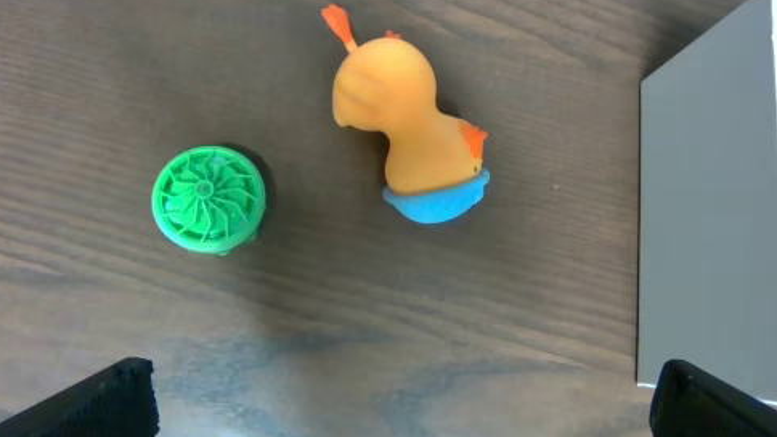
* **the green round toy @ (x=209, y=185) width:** 2.0 inches
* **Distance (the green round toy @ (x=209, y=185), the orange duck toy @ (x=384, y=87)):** 3.7 inches
